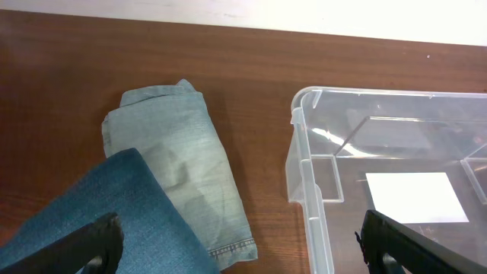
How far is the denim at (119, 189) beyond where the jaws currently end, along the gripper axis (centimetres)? 11.9 cm.
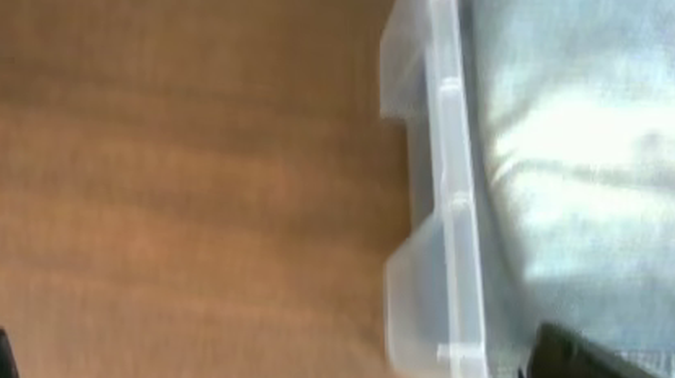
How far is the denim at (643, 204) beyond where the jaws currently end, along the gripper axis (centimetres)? 14.3 cm.
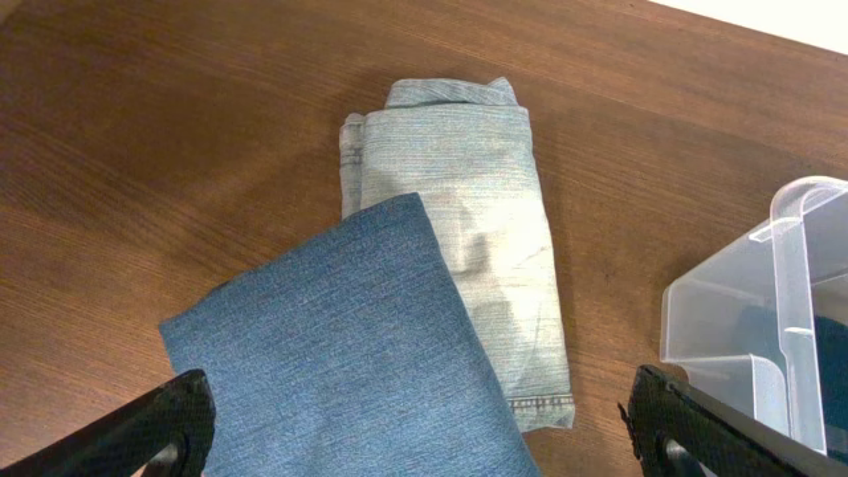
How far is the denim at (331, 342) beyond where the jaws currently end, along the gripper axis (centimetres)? 11.2 cm.
